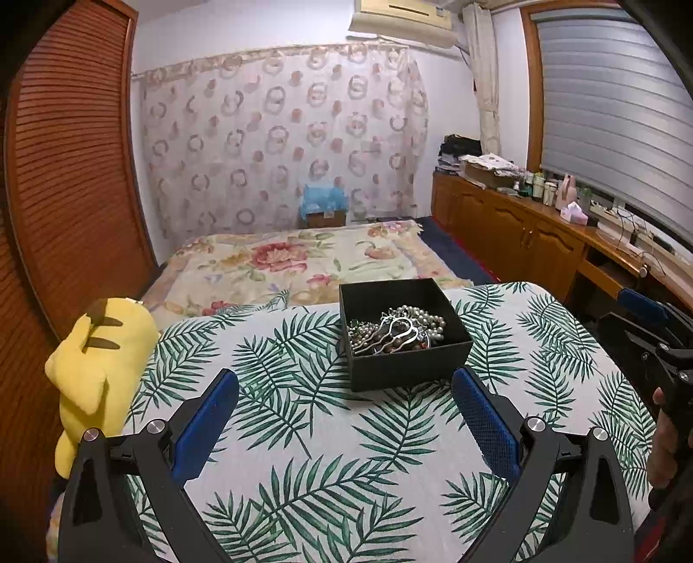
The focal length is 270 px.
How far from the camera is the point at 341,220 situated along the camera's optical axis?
6.446 feet

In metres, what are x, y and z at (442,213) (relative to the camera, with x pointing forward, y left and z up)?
(2.151, -0.835, 0.712)

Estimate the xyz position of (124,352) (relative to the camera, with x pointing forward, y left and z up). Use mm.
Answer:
(435, 502, -130)

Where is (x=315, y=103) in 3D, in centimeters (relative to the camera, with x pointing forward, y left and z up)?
(164.6, 23.6, 146.4)

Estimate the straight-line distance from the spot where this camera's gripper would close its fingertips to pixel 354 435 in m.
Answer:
0.142

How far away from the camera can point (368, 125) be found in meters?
1.808

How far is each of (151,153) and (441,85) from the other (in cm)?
248.6

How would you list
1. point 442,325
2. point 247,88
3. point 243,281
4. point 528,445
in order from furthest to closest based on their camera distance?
point 247,88, point 243,281, point 442,325, point 528,445

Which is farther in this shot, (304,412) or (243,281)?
(243,281)

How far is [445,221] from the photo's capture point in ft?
7.024

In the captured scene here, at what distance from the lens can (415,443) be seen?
0.219 metres

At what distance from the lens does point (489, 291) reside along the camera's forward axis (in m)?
0.415

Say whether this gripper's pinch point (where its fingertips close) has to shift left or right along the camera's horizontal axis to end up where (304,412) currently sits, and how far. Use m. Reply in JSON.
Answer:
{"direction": "left", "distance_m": 0.042}

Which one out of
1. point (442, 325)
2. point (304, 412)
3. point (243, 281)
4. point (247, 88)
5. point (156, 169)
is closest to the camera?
point (304, 412)

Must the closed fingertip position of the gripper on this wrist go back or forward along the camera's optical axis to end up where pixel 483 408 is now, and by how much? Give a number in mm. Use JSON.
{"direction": "back", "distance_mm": 50}

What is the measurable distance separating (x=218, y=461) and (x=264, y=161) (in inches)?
81.28

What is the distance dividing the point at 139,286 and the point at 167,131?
4.581ft

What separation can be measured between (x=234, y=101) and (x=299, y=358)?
2074mm

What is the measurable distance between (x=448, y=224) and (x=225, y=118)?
2.005 metres

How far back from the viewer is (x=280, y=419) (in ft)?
0.799

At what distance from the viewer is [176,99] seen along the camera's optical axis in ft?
4.303

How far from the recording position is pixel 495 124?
158.3 cm

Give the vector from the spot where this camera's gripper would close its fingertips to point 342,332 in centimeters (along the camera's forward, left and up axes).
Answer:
(21.4, 0.5, -1.4)

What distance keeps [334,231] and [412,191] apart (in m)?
1.110

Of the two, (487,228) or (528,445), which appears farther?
(487,228)

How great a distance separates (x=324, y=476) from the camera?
19.5 centimetres

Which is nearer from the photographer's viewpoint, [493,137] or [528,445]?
[528,445]
